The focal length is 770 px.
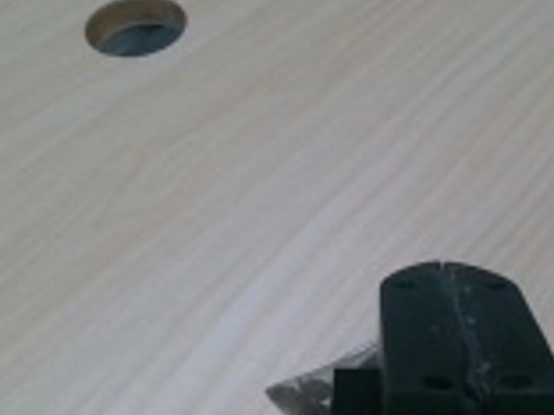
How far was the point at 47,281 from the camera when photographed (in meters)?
0.306

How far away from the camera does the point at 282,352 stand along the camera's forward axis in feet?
0.902

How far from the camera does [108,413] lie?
10.47 inches

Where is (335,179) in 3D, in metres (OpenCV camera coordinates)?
(0.026, -0.011, 0.328)

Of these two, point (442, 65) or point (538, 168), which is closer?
point (538, 168)

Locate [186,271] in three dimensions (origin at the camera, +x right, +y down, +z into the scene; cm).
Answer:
(-3.4, 2.5, 30.3)

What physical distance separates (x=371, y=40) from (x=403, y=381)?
1.054 feet

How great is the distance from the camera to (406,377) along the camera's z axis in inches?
3.31

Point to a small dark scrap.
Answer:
[300, 391]

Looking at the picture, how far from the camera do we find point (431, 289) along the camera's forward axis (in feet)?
0.373

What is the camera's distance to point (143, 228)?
0.320 meters

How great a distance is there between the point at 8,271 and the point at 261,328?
103 mm

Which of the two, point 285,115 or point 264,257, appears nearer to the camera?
point 264,257

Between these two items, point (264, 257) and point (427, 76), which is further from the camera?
point (427, 76)

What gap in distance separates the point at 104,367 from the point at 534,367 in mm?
218

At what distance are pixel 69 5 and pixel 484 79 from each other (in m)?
0.215

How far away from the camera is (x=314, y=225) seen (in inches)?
12.31

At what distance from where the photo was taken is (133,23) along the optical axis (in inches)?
16.27
